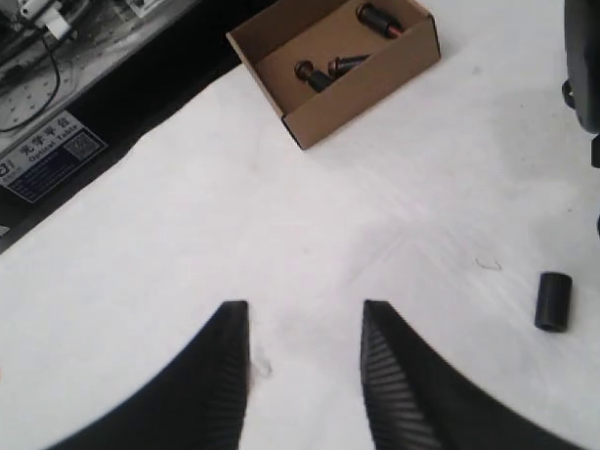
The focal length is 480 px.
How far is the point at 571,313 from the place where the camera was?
0.982 ft

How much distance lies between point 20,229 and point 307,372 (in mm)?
396

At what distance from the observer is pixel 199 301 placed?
413 mm

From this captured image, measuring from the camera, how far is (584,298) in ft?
0.98

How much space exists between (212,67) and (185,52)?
39 millimetres

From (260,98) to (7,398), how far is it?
14.51 inches

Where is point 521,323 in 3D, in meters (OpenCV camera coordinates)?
(0.139, 0.061, 0.307)

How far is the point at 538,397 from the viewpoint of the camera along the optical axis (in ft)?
0.94

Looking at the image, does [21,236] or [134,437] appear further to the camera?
[21,236]

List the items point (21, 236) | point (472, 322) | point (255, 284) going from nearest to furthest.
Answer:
point (472, 322) → point (255, 284) → point (21, 236)

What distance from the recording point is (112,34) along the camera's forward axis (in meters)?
0.57

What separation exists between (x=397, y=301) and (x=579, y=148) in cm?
16.9

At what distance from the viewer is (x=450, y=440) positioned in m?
0.07

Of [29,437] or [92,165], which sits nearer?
[29,437]

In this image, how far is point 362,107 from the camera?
433mm

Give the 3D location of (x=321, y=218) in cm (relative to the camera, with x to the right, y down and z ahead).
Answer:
(1.8, -0.5, 40.2)

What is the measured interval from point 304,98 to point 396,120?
101mm

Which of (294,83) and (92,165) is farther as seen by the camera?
(92,165)

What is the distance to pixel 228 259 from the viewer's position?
420mm

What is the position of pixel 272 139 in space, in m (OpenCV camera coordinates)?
(-0.027, -0.083, 0.465)

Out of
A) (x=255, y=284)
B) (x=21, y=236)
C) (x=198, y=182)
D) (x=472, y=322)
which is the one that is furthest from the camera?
(x=21, y=236)

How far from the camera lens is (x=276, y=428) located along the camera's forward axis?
1.113ft

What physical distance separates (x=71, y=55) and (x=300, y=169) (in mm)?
347
